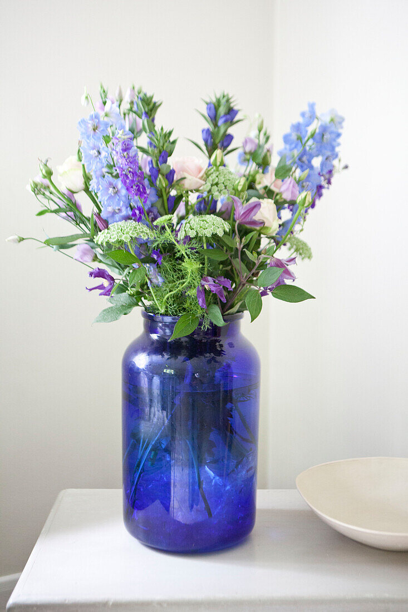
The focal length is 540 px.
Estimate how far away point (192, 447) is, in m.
0.76
